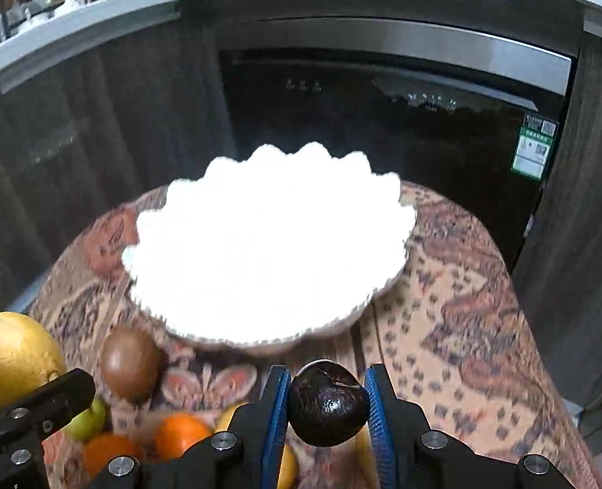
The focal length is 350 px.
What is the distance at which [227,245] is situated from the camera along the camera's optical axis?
39.2cm

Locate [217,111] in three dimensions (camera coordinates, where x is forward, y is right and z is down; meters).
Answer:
(0.690, -0.181, -0.287)

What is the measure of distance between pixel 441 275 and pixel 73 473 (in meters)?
0.406

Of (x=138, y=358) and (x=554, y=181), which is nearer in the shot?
(x=138, y=358)

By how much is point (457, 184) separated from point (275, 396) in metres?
0.467

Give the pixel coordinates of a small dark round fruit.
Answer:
(327,411)

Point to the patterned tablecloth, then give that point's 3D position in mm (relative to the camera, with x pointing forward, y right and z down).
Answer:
[462, 323], at (284, 147, 70)

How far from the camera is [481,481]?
51mm

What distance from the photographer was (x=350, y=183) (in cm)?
39.4

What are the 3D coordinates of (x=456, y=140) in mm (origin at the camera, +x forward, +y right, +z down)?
(432, 212, -150)

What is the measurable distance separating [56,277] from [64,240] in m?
0.149

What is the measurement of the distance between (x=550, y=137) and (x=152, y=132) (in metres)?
0.654

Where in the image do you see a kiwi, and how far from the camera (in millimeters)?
[132,363], 246 millimeters

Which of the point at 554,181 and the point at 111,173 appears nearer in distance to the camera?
the point at 554,181

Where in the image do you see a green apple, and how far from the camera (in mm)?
(89, 419), 220 mm

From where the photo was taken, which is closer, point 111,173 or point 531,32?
point 531,32

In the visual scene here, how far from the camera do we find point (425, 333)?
284 millimetres

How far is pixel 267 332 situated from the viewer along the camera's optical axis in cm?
23.0

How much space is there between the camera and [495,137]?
15.32 inches

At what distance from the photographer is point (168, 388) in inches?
10.68

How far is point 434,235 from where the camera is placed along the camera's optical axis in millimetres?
379
